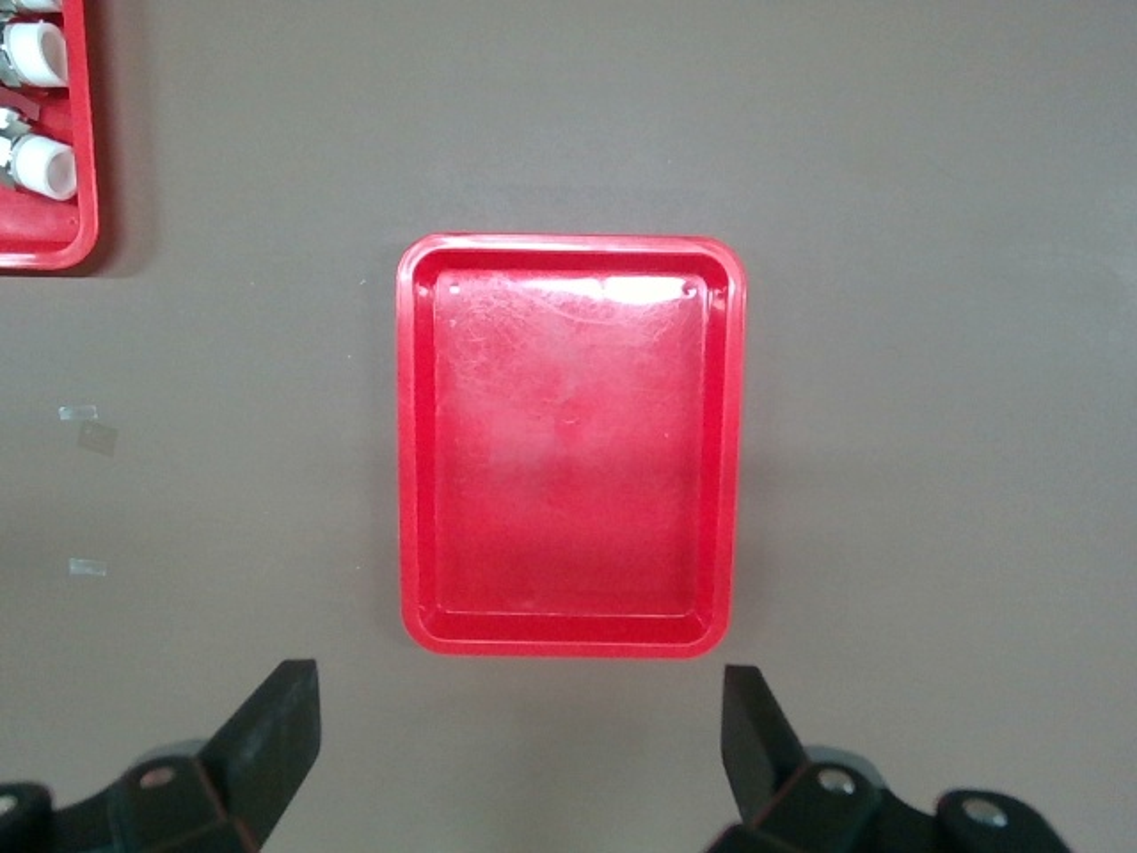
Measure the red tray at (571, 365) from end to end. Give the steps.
True size: about 33.0 cm
Endpoints: (566, 654), (572, 236)
Apparent size = sqrt((572 - 566)^2 + (654 - 236)^2) = 418 px
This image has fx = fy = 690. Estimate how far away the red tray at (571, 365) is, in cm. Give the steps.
Distance from the camera = focal length * true size / apparent size = 690 * 33.0 / 418 = 54.5 cm
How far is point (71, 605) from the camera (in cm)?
58.4
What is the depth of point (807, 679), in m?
0.590
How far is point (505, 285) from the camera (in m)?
0.547
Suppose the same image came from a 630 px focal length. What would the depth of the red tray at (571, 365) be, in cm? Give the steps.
Distance from the camera = focal length * true size / apparent size = 630 * 33.0 / 418 = 49.7 cm
